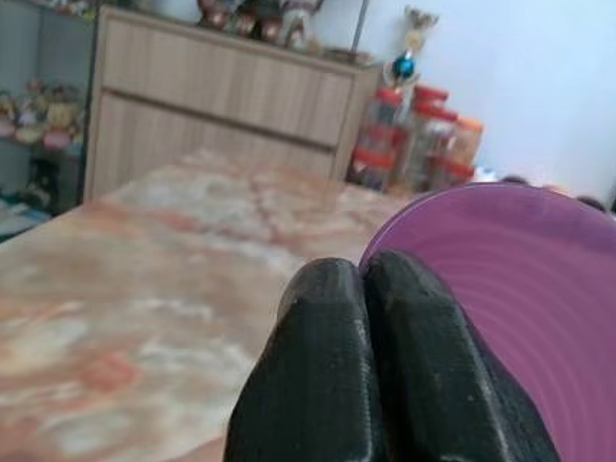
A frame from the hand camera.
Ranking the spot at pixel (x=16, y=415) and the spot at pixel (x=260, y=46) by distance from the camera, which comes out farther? spot at pixel (x=260, y=46)
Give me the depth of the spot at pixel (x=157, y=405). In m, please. 0.344
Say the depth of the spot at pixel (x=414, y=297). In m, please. 0.079
